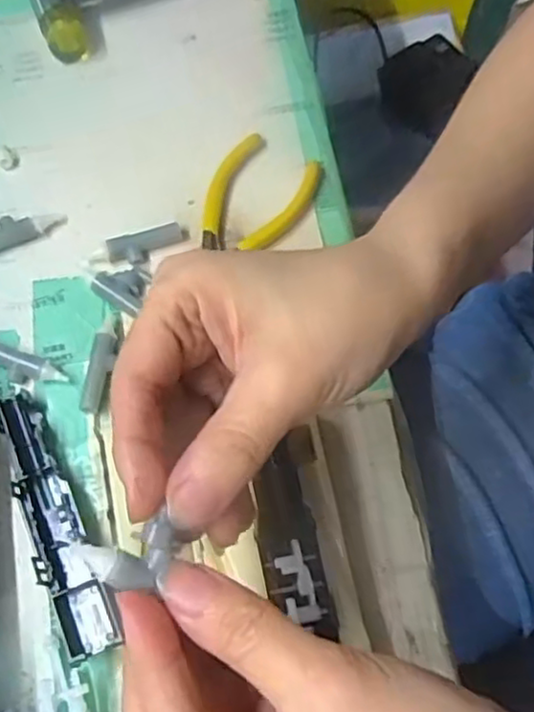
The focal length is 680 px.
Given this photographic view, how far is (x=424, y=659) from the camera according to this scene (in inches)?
10.59

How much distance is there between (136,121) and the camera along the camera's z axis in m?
0.376

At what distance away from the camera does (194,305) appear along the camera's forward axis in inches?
7.74

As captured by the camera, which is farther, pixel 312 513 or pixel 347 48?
pixel 347 48

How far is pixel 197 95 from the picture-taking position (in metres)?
0.385

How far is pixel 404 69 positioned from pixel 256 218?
0.466 meters

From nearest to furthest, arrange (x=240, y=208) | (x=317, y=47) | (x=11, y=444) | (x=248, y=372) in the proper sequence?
(x=248, y=372), (x=11, y=444), (x=240, y=208), (x=317, y=47)

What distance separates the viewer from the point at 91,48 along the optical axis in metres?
0.389

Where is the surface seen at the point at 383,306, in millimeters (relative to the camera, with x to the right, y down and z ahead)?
(33, -13, 205)

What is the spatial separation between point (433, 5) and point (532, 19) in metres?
0.521

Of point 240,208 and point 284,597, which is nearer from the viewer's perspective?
point 284,597

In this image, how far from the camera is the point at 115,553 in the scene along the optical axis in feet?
0.584

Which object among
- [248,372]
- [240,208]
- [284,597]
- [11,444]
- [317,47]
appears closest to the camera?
[248,372]

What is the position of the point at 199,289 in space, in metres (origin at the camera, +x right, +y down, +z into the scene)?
(-0.020, -0.019, 0.199)

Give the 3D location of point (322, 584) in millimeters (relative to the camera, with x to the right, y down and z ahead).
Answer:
(21, 89, 258)

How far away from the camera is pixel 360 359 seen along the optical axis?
201mm

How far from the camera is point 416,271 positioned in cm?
21.5

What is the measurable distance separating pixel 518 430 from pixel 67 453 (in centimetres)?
23.0

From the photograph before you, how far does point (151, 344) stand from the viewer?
193mm

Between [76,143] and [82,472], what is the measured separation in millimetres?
182

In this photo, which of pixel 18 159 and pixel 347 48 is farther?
pixel 347 48

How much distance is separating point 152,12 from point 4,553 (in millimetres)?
307

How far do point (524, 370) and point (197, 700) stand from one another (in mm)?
274
